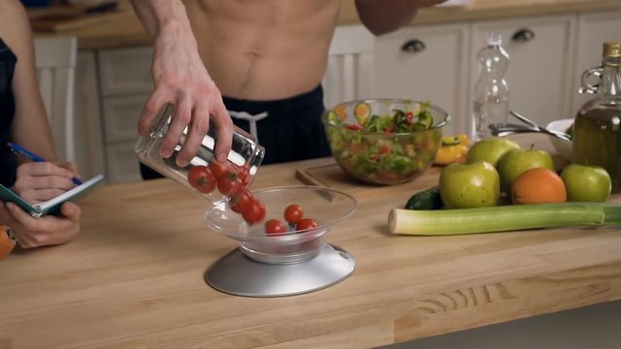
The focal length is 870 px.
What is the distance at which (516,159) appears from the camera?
1325mm

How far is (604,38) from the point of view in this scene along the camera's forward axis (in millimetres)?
3168

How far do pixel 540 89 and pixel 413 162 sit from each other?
6.34 feet

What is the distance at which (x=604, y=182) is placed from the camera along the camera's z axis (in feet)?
4.17

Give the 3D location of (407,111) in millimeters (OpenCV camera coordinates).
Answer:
(171, -112, 1542)

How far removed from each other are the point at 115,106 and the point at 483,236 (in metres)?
1.64

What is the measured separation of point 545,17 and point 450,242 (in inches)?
80.8

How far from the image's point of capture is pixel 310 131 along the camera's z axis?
6.16 ft

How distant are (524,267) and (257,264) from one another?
1.10ft

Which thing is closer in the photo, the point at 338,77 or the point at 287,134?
the point at 287,134

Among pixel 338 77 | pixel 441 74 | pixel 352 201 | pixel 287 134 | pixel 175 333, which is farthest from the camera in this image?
pixel 441 74

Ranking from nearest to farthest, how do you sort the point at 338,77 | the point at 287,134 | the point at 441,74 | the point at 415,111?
the point at 415,111
the point at 287,134
the point at 338,77
the point at 441,74

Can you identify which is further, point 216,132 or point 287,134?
point 287,134

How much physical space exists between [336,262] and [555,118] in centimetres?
236

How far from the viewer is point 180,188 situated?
143 cm

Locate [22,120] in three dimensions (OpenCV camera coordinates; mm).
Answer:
(-513, -96, 1558)

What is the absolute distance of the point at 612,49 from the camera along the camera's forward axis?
125 cm

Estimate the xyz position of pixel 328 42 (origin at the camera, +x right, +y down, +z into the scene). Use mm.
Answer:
(39, -287, 1893)

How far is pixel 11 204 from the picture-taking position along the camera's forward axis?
3.82 ft

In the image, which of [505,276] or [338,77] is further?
[338,77]

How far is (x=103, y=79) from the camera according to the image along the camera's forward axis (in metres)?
2.54

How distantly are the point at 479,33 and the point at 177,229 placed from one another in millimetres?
1940

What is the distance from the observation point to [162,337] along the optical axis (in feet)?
3.07
